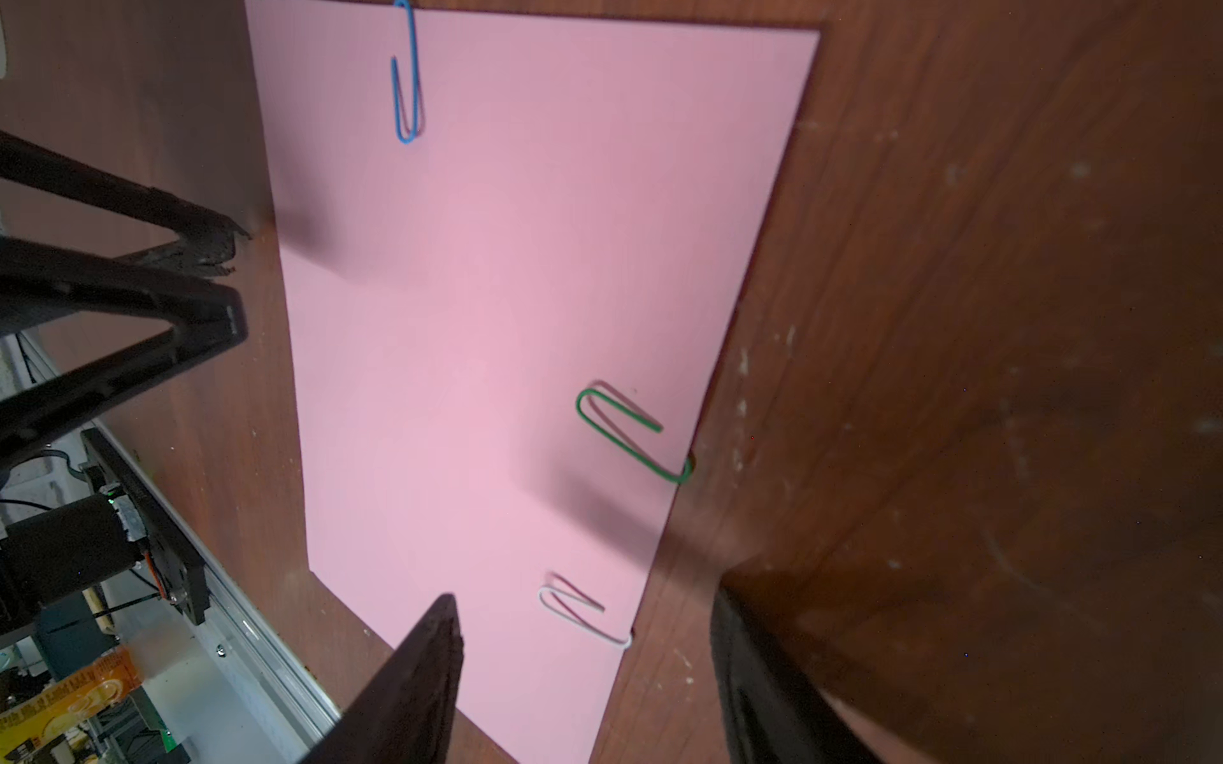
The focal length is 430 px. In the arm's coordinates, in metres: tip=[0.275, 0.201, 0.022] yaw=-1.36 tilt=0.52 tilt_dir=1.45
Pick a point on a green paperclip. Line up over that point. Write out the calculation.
Green paperclip: pixel (651, 425)
Where the gripper would land: (623, 572)
Error right in the picture ≈ 0.006 m
Error up in the picture ≈ 0.039 m
Picture right, in the arm's axes = (cos(yaw), sin(yaw)) = (cos(-1.36), sin(-1.36)) = (0.209, -0.978)
Picture up, in the arm's axes = (-sin(yaw), cos(yaw)) = (0.978, 0.209)
Move = error right × picture right + error up × picture up = 0.006 × (0.209, -0.978) + 0.039 × (0.978, 0.209) = (0.039, 0.002) m
Goal = tip + move = (0.275, 0.201) + (0.039, 0.002) = (0.314, 0.203) m
Distance to move = √(0.039² + 0.002²) = 0.039 m
Already lined up (within 0.02 m)? 0.039 ≥ 0.02, so no
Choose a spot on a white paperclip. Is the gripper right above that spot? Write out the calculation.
White paperclip: pixel (575, 595)
Where the gripper would land: (623, 572)
Error right in the picture ≈ -0.014 m
Error up in the picture ≈ -0.013 m
Picture right, in the arm's axes = (cos(yaw), sin(yaw)) = (cos(-1.36), sin(-1.36)) = (0.209, -0.978)
Picture up, in the arm's axes = (-sin(yaw), cos(yaw)) = (0.978, 0.209)
Move = error right × picture right + error up × picture up = -0.014 × (0.209, -0.978) + (-0.013) × (0.978, 0.209) = (-0.016, 0.011) m
Goal = tip + move = (0.275, 0.201) + (-0.016, 0.011) = (0.259, 0.212) m
Distance to move = √((-0.016)² + 0.011²) = 0.019 m
Lined up (within 0.02 m)? 0.019 < 0.02, so yes
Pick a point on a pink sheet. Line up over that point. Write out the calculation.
Pink sheet: pixel (516, 258)
Where the gripper would land: (623, 572)
Error right in the picture ≈ -0.029 m
Error up in the picture ≈ 0.071 m
Picture right, in the arm's axes = (cos(yaw), sin(yaw)) = (cos(-1.36), sin(-1.36)) = (0.209, -0.978)
Picture up, in the arm's axes = (-sin(yaw), cos(yaw)) = (0.978, 0.209)
Move = error right × picture right + error up × picture up = -0.029 × (0.209, -0.978) + 0.071 × (0.978, 0.209) = (0.063, 0.043) m
Goal = tip + move = (0.275, 0.201) + (0.063, 0.043) = (0.338, 0.244) m
Distance to move = √(0.063² + 0.043²) = 0.076 m
Already lined up (within 0.02 m)? 0.076 ≥ 0.02, so no
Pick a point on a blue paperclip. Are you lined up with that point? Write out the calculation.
Blue paperclip: pixel (409, 136)
Where the gripper would land: (623, 572)
Error right in the picture ≈ -0.060 m
Error up in the picture ≈ 0.097 m
Picture right, in the arm's axes = (cos(yaw), sin(yaw)) = (cos(-1.36), sin(-1.36)) = (0.209, -0.978)
Picture up, in the arm's axes = (-sin(yaw), cos(yaw)) = (0.978, 0.209)
Move = error right × picture right + error up × picture up = -0.060 × (0.209, -0.978) + 0.097 × (0.978, 0.209) = (0.082, 0.079) m
Goal = tip + move = (0.275, 0.201) + (0.082, 0.079) = (0.357, 0.280) m
Distance to move = √(0.082² + 0.079²) = 0.114 m
Lined up (within 0.02 m)? 0.114 ≥ 0.02, so no
